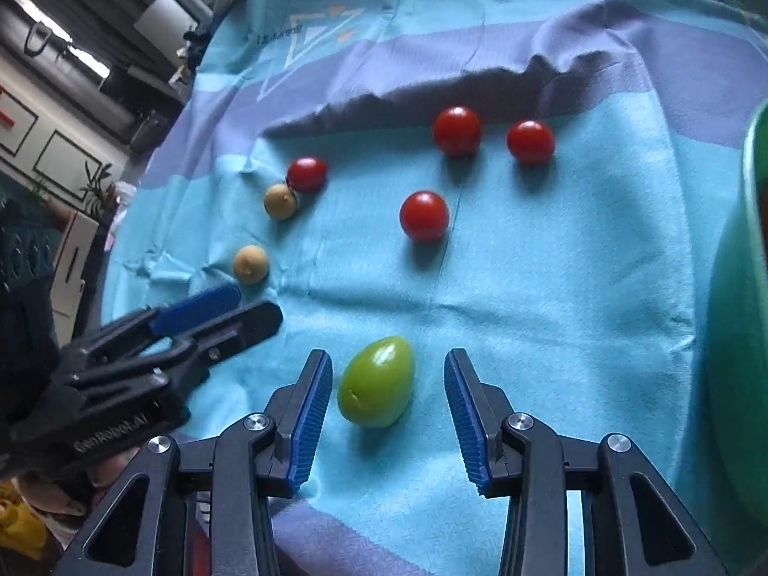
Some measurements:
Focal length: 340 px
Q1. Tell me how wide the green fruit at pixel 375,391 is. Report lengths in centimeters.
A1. 3.0

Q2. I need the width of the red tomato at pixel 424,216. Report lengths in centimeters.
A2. 2.7

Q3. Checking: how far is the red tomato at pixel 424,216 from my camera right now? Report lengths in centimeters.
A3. 17.7

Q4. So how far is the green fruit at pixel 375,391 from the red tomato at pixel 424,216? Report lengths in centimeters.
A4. 9.2

